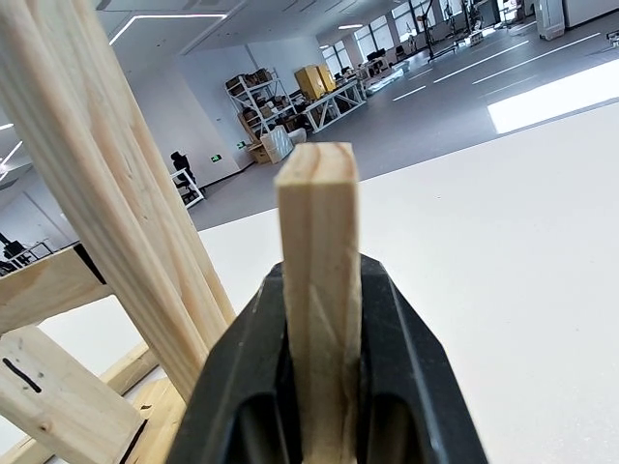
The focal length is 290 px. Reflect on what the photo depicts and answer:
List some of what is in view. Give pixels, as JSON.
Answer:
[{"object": "short crossbar", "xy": [316, 250]}]

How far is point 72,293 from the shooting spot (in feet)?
0.394

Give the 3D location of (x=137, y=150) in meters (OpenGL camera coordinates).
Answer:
(-0.067, 0.035, -0.107)

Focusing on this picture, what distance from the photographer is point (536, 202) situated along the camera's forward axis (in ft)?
0.775

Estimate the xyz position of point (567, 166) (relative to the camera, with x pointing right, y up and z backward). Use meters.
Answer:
(0.212, 0.069, -0.253)

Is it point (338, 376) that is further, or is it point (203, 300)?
point (203, 300)

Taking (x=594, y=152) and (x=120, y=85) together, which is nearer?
(x=120, y=85)

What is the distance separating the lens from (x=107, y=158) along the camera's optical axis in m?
0.095

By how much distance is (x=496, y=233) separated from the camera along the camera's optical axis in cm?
22.9

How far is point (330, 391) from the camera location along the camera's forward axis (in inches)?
2.42

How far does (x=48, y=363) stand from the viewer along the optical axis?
6.41 inches

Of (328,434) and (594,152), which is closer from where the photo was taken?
(328,434)

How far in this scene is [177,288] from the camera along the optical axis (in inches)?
4.50

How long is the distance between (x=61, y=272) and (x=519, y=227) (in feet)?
0.902

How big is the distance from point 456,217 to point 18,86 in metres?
0.282

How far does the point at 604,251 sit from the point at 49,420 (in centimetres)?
32.9

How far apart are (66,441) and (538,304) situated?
277 mm

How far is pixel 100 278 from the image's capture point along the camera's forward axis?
0.116 m
